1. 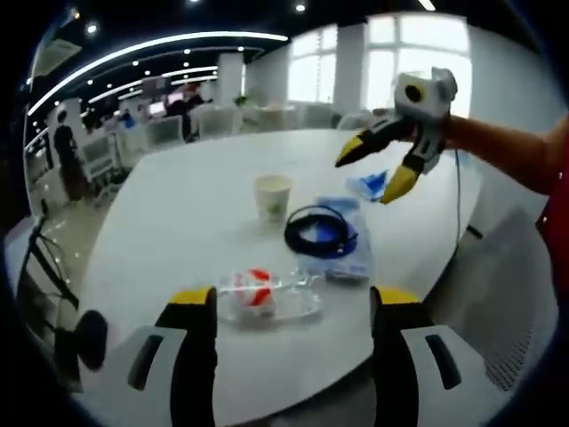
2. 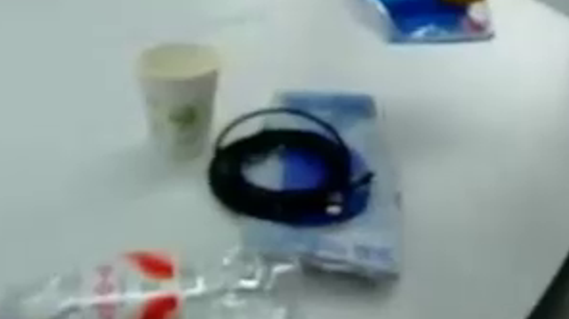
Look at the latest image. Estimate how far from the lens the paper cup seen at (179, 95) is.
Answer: about 0.304 m
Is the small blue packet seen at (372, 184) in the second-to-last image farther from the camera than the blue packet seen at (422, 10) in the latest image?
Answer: yes
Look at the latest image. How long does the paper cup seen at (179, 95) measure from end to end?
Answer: about 0.095 m
